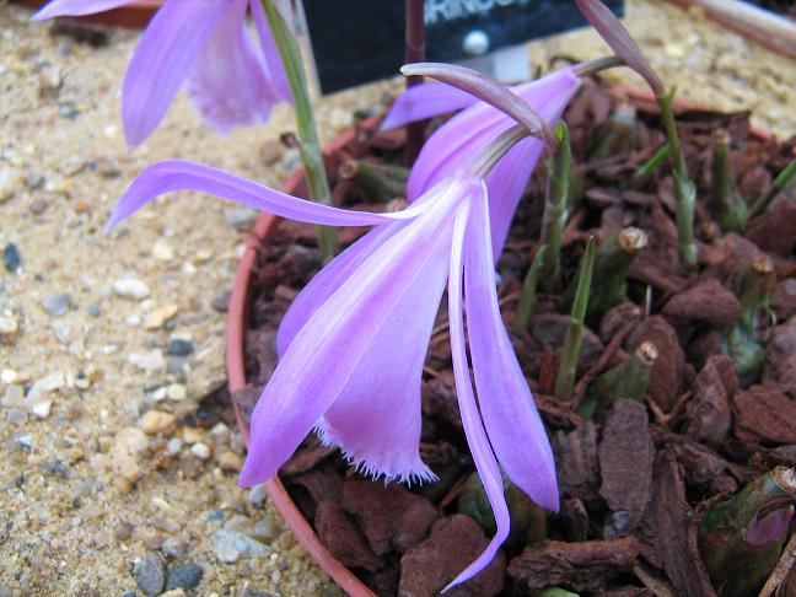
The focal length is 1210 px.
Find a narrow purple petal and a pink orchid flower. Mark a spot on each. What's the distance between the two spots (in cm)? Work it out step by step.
Narrow purple petal: pixel (471, 409), depth ≈ 17.7 cm
Pink orchid flower: pixel (392, 334), depth ≈ 17.9 cm
Difference across the image ≈ 1.6 cm
Depth difference = 17.9 - 17.7 = 0.2 cm
Total distance = sqrt(difference across the image^2 + depth difference^2) = sqrt(1.6^2 + 0.2^2) = 1.6 cm
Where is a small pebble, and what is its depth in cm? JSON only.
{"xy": [235, 546], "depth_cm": 22.9}
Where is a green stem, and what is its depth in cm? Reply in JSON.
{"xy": [679, 184], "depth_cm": 23.1}
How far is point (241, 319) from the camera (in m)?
0.248
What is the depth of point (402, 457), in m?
0.189
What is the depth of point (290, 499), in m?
0.217
